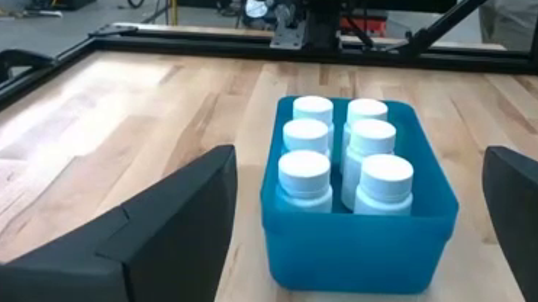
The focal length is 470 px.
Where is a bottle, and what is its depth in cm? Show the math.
Pixel: (385, 183)
Edge pixels: (358, 183), (410, 186)
Size in the image = sqrt((410 - 358)^2 + (186 - 183)^2) = 52 px
Actual size ≈ 3.5 cm
Depth = focal length * actual size / size in the image = 470 * 3.5 / 52 = 31.6 cm
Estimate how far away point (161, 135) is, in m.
0.479
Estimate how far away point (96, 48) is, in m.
0.714
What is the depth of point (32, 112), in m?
0.510
